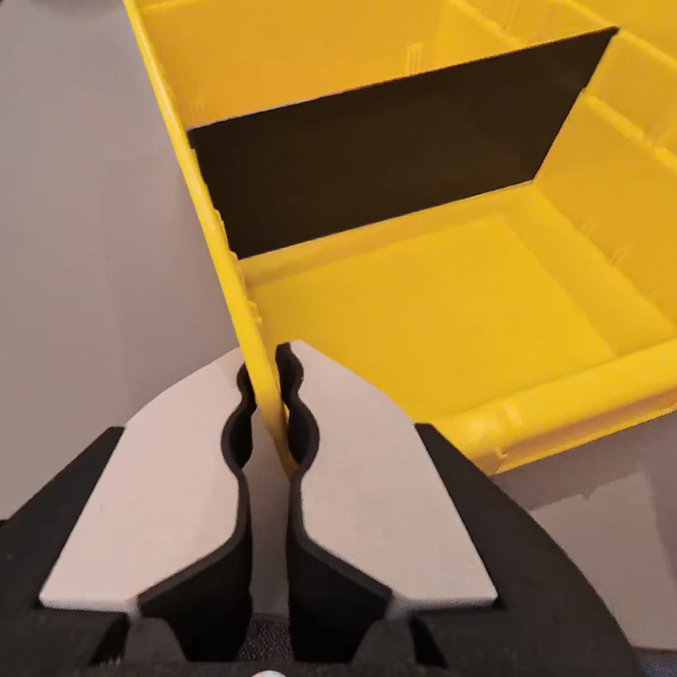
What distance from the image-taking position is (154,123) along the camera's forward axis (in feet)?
1.128

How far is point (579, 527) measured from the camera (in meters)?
0.188

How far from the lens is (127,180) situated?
0.304 meters

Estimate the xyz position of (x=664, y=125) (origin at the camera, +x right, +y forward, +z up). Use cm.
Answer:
(13.3, 22.8, 8.8)

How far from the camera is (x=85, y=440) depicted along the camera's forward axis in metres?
0.193

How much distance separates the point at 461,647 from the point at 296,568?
0.083 ft

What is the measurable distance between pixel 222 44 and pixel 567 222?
0.738 ft

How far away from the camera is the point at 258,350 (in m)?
0.113

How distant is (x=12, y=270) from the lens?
25.2 centimetres

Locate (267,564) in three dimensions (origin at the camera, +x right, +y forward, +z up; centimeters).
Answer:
(-3.0, 16.9, -9.0)

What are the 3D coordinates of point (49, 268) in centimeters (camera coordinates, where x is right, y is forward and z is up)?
(-17.5, 25.4, 4.1)

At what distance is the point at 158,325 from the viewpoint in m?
0.234

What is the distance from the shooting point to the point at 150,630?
52mm

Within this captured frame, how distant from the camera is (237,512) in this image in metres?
0.071
